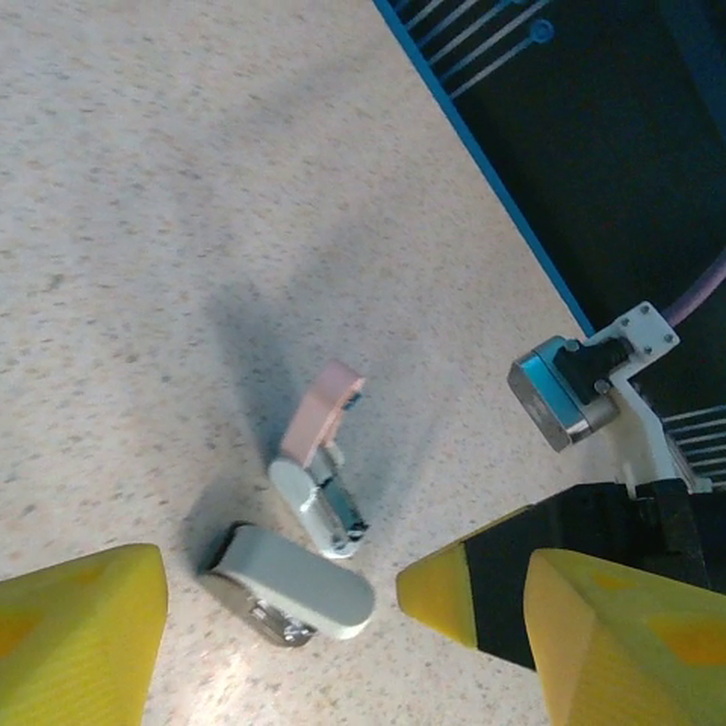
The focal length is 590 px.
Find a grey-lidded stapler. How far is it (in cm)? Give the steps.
Position in the image: (294, 580)
Edge pixels: (213, 556), (360, 631)
Size in the image = √((360 − 213)² + (631 − 556)²) = 165 px
Real size ≈ 6.9 cm
Distance = focal length × real size / size in the image = 590 × 6.9 / 165 = 24.7 cm
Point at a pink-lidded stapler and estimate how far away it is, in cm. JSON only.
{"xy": [324, 469], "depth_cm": 28.8}
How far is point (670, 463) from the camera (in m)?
0.209
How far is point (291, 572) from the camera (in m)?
0.240
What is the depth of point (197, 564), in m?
0.251
